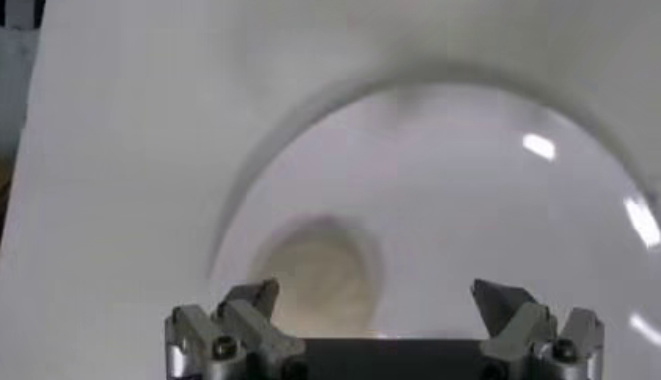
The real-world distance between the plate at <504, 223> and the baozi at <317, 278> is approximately 134 mm.
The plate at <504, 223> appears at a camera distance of 354 mm.
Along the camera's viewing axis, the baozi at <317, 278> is 348 mm out.
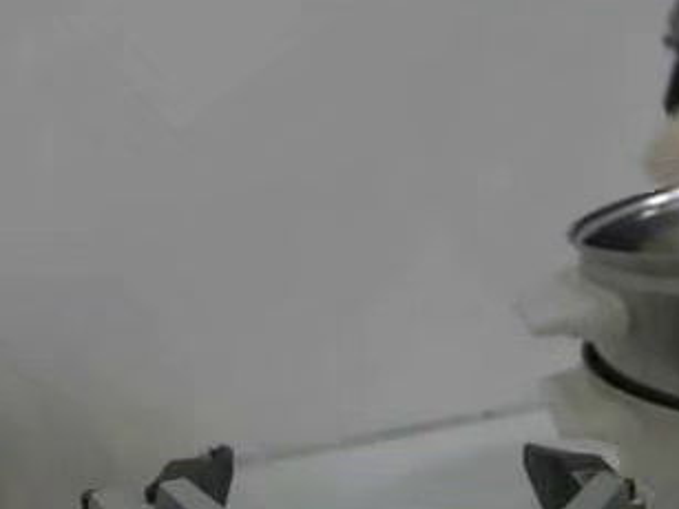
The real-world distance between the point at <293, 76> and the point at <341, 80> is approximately 47 mm.
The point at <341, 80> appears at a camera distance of 701 mm.
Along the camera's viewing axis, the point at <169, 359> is 749 mm out.
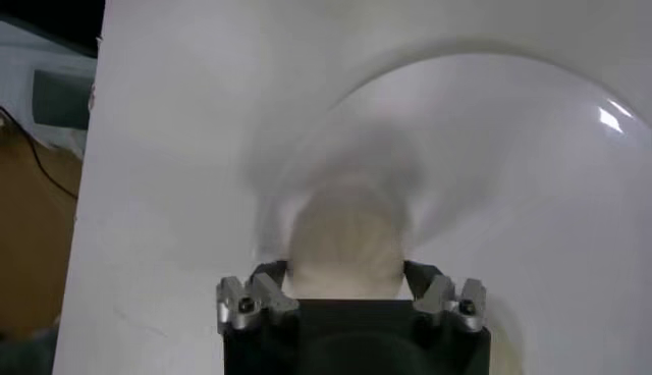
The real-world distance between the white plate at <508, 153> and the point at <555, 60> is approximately 80 mm.
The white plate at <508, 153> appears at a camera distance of 247 mm.
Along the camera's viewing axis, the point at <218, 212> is 254 mm out.
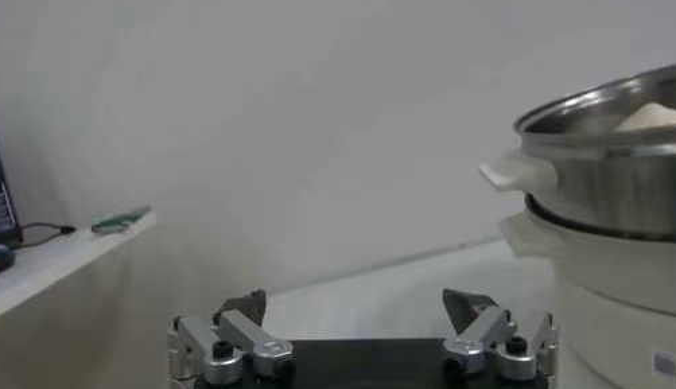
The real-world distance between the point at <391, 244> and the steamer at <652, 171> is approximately 496 mm.
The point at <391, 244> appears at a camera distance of 743 mm.
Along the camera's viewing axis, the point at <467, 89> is 674 mm out.
